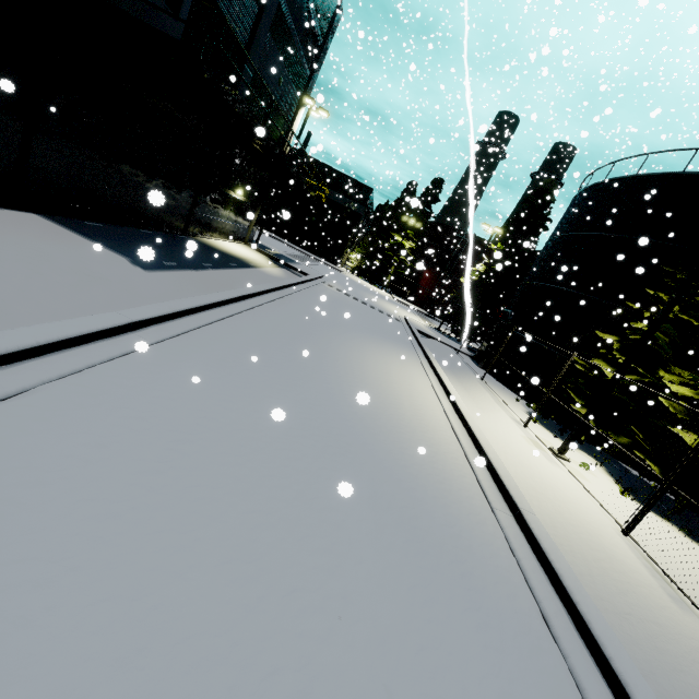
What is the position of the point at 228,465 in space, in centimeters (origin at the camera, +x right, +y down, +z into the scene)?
(-143, 138, 414)

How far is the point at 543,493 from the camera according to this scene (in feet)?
26.7

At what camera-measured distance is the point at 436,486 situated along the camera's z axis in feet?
19.8

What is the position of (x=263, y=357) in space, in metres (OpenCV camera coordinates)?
(-1.88, 0.18, 7.66)

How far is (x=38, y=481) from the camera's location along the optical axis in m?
2.95

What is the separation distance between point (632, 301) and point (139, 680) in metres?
20.0

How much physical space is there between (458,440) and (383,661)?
6.16 meters

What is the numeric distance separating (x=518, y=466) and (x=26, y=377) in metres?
9.95

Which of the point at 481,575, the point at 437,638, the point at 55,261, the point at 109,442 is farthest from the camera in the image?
the point at 55,261

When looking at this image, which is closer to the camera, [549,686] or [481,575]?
[549,686]

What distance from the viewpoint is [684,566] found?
768cm

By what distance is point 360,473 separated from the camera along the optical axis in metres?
5.31

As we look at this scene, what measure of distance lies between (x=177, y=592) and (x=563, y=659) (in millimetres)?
4124

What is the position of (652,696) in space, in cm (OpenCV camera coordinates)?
(306, 351, 353)

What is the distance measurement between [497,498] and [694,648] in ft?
10.2

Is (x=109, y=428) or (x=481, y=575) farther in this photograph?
(x=481, y=575)

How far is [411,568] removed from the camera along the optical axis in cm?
401

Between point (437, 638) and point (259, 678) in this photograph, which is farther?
point (437, 638)

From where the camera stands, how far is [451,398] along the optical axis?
9961 mm

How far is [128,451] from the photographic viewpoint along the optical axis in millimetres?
3660

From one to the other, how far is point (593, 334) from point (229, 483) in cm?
1834

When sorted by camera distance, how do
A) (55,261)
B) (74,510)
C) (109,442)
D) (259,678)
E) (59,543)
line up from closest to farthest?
(259,678)
(59,543)
(74,510)
(109,442)
(55,261)

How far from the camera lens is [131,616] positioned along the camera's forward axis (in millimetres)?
2402
